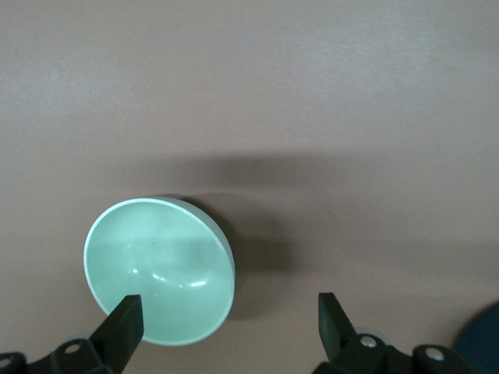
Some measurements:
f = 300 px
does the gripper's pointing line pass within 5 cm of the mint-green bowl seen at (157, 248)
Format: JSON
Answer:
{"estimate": false}
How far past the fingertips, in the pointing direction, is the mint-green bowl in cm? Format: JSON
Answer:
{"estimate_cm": 13.3}
